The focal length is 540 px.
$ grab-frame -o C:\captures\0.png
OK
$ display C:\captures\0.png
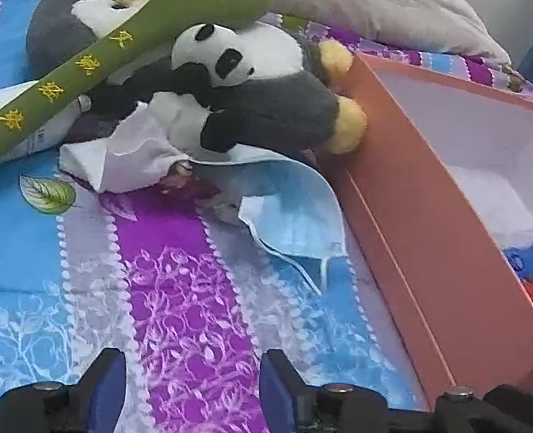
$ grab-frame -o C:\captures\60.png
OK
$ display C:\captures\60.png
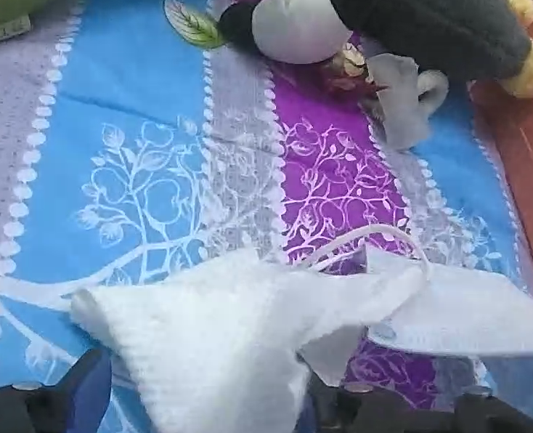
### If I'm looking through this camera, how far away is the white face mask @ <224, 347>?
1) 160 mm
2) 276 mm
1)

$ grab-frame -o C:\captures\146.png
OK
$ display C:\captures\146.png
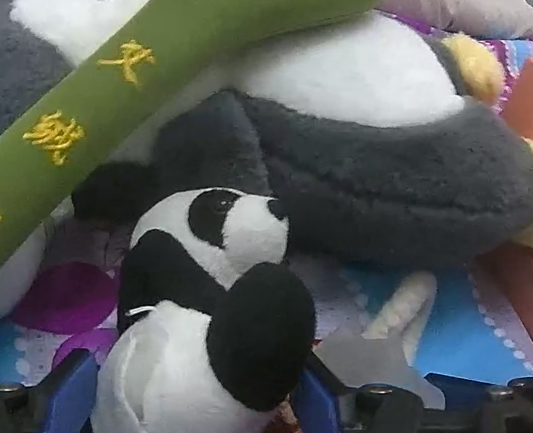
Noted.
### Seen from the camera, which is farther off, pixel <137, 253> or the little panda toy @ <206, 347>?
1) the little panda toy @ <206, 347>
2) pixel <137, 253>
2)

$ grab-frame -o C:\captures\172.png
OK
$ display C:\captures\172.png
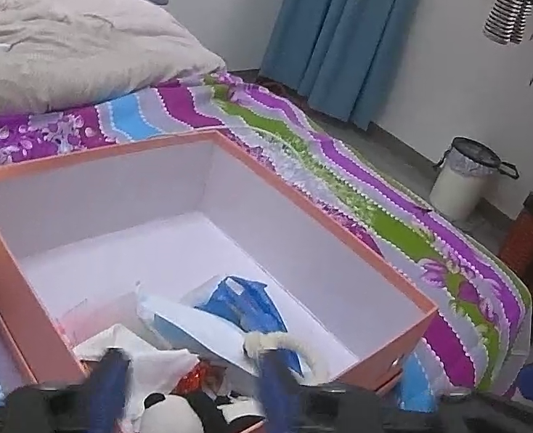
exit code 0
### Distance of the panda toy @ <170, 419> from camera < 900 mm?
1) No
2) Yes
2)

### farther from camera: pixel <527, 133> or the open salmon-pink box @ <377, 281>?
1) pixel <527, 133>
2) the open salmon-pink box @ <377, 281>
1)

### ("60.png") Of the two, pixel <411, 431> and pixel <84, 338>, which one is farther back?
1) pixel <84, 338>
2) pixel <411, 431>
1)

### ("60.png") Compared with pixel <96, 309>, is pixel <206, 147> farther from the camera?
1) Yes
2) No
1)

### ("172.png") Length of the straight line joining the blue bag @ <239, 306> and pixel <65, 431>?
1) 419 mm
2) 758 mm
1)

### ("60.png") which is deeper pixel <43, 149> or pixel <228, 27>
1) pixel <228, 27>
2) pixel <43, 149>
1)

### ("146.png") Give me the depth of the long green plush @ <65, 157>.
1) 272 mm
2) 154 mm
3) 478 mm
2)

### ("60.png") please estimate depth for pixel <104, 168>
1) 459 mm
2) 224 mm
2)

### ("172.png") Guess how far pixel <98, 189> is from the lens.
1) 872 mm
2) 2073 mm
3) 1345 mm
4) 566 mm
4)

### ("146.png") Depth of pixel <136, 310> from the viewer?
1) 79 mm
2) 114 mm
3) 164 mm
3)

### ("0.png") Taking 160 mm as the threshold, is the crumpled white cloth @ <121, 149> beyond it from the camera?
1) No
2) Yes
2)

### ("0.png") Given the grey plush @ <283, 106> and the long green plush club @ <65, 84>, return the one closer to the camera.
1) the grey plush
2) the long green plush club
2)

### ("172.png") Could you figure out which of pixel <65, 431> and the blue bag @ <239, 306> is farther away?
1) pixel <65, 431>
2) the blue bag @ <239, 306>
2)

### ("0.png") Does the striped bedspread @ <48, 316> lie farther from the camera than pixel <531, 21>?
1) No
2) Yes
1)

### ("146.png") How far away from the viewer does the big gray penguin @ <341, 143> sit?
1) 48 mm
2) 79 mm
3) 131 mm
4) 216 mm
4)

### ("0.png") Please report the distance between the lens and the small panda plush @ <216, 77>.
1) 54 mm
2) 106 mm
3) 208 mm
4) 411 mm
4)

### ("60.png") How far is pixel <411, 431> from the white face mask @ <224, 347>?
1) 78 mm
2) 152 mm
1)

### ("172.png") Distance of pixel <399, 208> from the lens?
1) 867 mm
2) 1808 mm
1)

